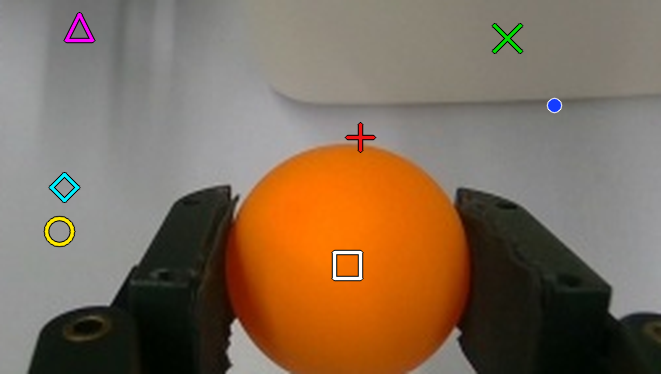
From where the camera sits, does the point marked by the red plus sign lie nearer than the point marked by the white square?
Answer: No.
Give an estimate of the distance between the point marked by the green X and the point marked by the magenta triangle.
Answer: 8.5in.
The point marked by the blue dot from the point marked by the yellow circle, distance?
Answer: 10.1in.
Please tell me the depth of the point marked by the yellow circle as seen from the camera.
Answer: 10.5in.
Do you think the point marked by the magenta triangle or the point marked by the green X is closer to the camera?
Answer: The point marked by the green X.
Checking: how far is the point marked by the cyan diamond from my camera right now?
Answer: 10.7in.
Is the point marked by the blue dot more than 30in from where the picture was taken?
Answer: No.
